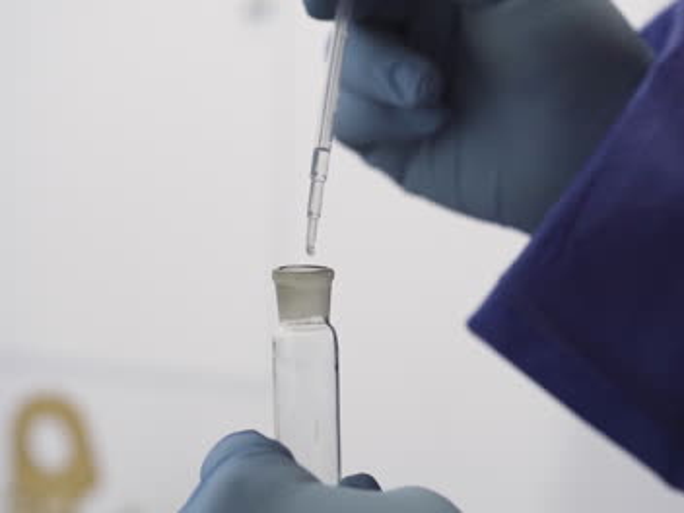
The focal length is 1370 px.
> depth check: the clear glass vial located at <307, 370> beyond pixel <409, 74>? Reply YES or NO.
NO
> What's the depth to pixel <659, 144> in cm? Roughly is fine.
46
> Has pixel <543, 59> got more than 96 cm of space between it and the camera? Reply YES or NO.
NO
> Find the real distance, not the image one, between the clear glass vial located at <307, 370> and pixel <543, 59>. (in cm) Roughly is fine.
17
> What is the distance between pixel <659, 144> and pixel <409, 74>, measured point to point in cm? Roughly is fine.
9
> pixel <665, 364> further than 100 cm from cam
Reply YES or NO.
NO
